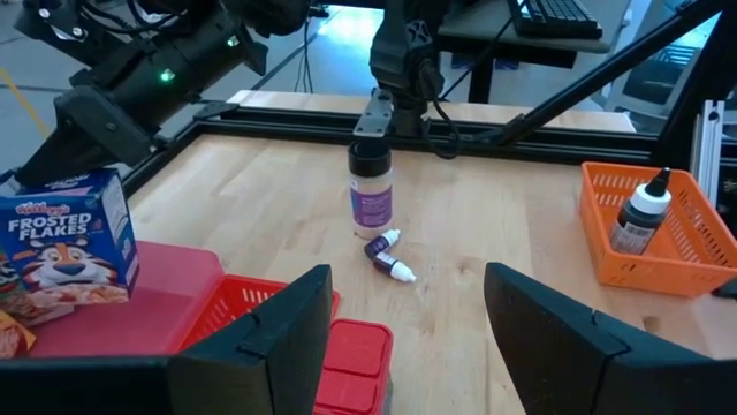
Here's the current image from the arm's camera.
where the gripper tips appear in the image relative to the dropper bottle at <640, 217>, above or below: below
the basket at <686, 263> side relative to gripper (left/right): right
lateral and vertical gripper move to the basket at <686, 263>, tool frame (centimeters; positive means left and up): (-26.8, -9.9)
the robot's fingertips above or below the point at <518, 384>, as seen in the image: above
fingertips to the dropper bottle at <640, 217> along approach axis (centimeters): 22.1
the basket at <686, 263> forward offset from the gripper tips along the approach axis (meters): 0.195
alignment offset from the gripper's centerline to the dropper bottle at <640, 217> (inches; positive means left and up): (-9.3, -2.6)
